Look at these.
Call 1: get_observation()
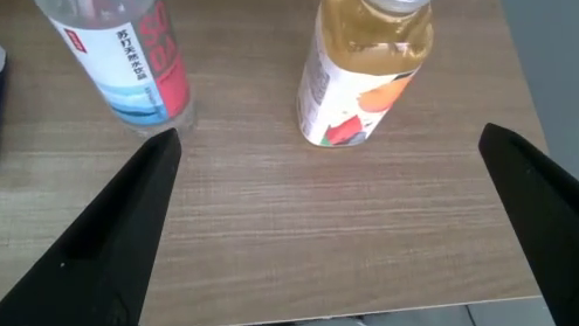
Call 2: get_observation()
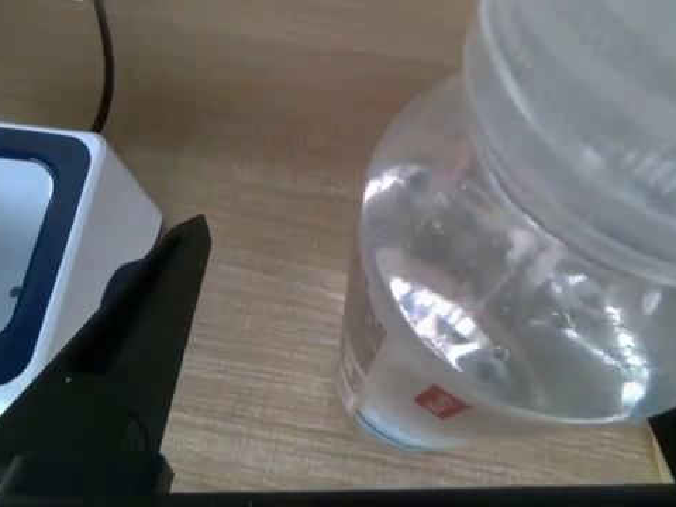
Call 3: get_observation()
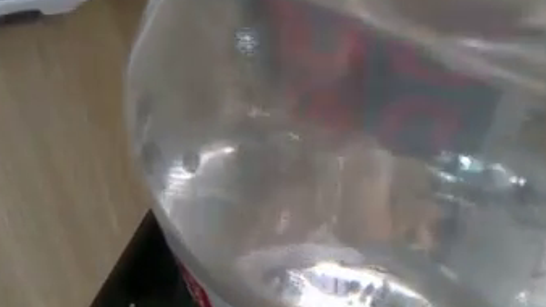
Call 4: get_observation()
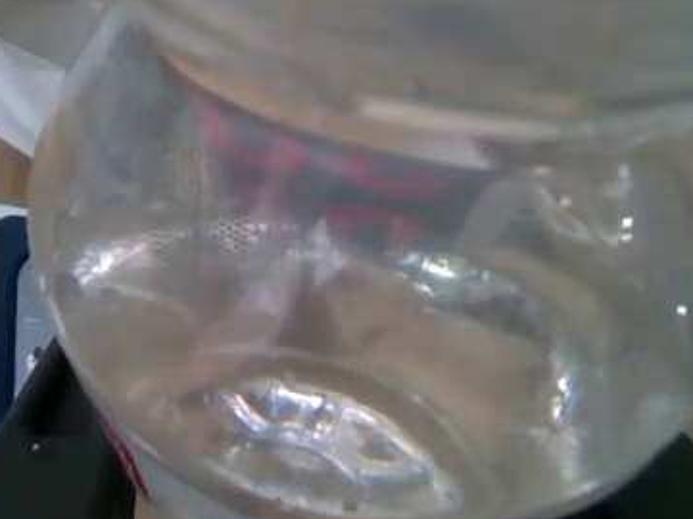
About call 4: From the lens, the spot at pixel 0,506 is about 7 cm away.
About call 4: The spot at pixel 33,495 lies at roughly 7 cm from the camera.
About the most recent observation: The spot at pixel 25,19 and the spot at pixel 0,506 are 27 cm apart.
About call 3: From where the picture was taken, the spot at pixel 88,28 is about 44 cm away.
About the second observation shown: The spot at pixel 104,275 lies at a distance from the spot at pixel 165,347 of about 10 cm.
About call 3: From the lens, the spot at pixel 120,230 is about 45 cm away.
